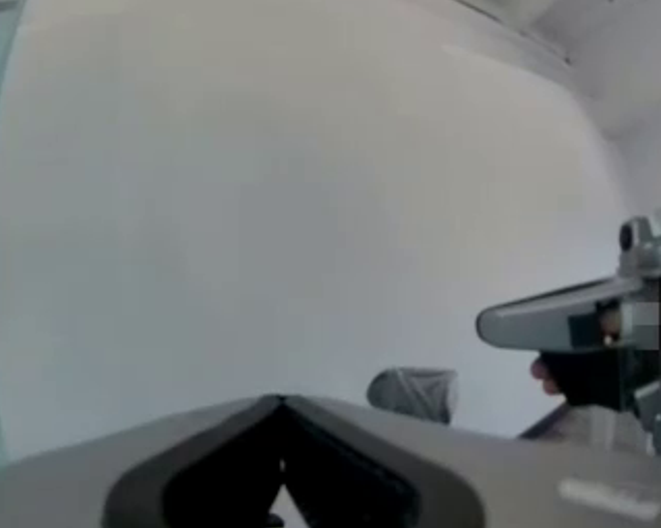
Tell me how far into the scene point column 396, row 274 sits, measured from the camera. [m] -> 1.29 m
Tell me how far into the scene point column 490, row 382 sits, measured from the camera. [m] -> 1.46 m
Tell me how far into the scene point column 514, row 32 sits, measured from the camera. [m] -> 2.40 m
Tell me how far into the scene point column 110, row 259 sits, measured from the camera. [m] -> 0.85 m
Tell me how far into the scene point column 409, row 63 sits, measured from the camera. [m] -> 1.56 m
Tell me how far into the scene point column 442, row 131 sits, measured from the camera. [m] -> 1.54 m
